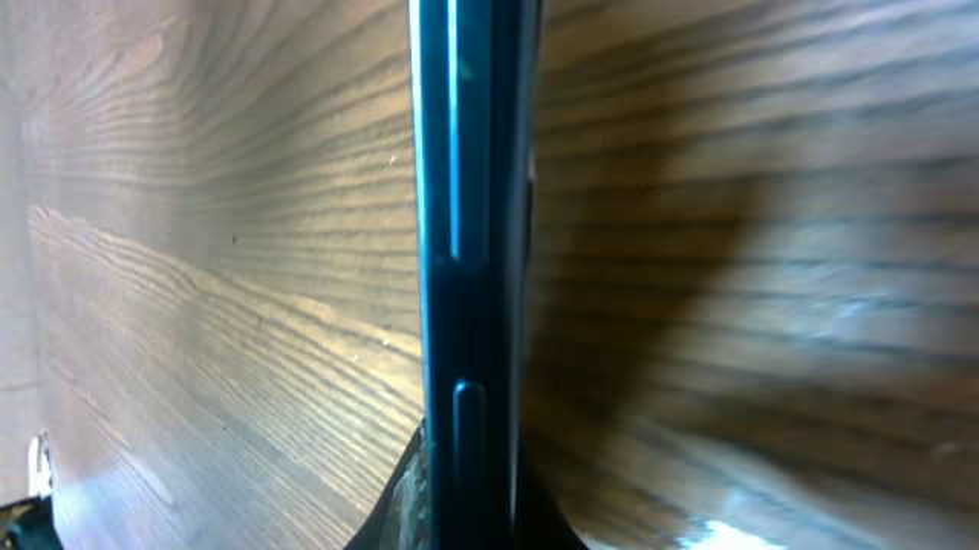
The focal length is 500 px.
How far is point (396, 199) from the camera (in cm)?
15.4
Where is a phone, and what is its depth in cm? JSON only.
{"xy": [474, 35], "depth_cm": 4.8}
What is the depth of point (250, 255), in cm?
22.1
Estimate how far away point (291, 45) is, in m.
0.186
